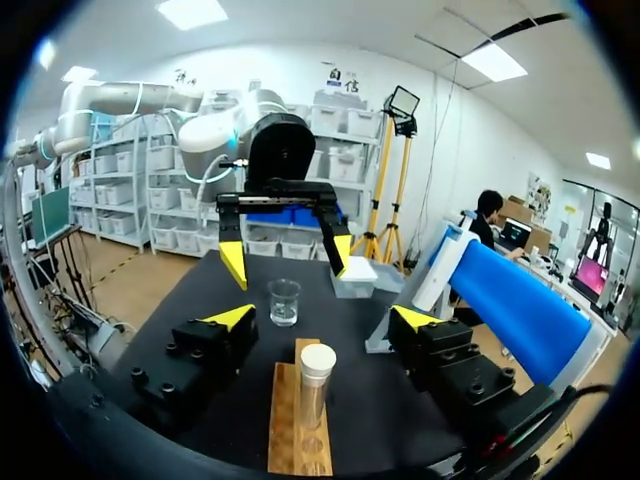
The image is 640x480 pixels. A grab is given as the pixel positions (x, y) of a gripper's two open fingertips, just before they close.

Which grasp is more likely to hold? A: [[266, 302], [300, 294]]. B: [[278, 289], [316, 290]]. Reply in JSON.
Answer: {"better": "A", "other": "slips"}

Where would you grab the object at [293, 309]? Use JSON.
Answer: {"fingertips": [[262, 298], [304, 300]]}

